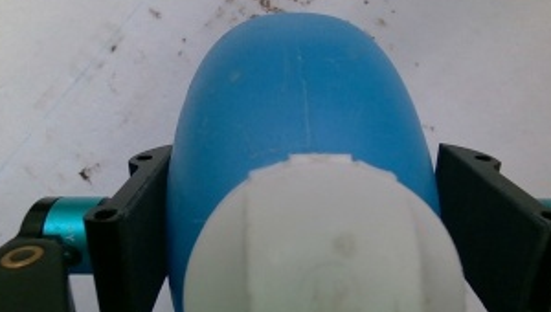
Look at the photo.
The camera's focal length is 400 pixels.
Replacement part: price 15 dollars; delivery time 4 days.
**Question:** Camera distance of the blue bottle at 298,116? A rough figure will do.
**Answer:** roughly 8 cm

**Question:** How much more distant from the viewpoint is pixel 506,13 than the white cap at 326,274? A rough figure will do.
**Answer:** roughly 18 cm

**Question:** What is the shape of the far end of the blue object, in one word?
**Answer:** Rounded

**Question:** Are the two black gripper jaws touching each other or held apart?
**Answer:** The two black gripper jaws are held apart.

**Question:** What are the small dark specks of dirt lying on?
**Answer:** The white surface

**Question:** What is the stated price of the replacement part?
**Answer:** The stated price of the replacement part is 15 dollars.

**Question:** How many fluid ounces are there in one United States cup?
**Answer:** Eight fluid ounces

